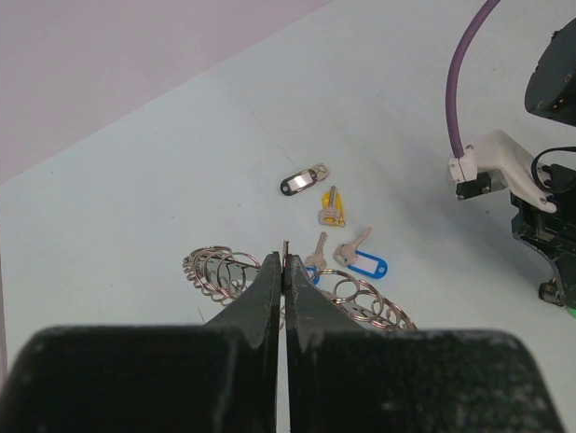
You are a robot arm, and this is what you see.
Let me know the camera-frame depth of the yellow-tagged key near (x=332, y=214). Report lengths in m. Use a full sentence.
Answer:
The estimated depth of the yellow-tagged key near (x=332, y=214) from the camera is 0.431 m.
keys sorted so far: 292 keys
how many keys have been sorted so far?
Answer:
292 keys
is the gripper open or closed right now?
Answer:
the gripper looks closed, with its fingers together.
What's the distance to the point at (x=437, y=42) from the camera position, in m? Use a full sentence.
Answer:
From where the picture was taken, the point at (x=437, y=42) is about 0.531 m away.
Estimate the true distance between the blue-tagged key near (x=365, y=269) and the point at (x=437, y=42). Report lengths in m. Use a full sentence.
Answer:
A straight line from the blue-tagged key near (x=365, y=269) to the point at (x=437, y=42) would be 0.368 m long.
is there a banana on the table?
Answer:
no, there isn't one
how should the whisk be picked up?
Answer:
gently, without bending its wires
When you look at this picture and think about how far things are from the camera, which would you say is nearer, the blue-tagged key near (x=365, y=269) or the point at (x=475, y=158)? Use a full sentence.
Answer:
Of the blue-tagged key near (x=365, y=269) and the point at (x=475, y=158), the shallower in depth is the point at (x=475, y=158).
